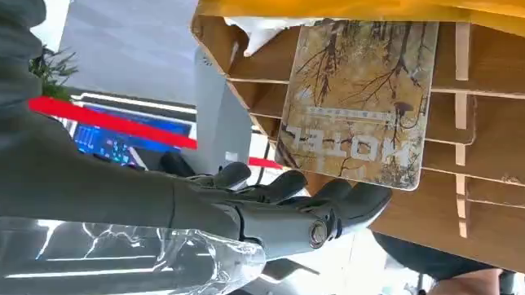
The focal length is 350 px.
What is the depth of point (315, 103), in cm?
13.1
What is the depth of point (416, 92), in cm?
11.3
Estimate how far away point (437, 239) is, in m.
0.20
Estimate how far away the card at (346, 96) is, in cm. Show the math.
True size ≈ 5.1 cm
Edges: (288, 89), (428, 107)
Apparent size = √((428 − 288)² + (107 − 89)²) = 141 px
Depth = focal length × true size / apparent size = 350 × 5.1 / 141 = 12.7 cm
